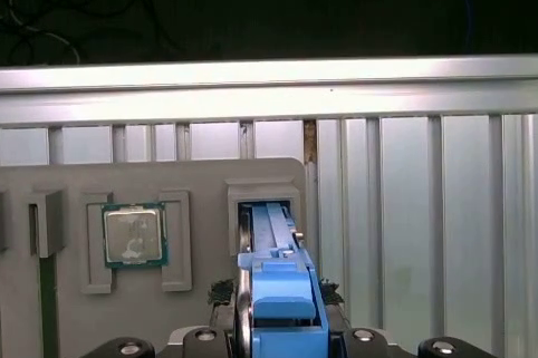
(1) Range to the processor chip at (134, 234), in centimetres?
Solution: Approximately 25.6 cm.
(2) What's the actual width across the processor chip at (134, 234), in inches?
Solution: Approximately 1.4 in.
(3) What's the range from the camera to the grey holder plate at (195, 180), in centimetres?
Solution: Approximately 26.8 cm.
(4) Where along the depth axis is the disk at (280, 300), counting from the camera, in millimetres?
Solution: Approximately 124 mm.
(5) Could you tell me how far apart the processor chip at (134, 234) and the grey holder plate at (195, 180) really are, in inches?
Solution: Approximately 1.9 in.
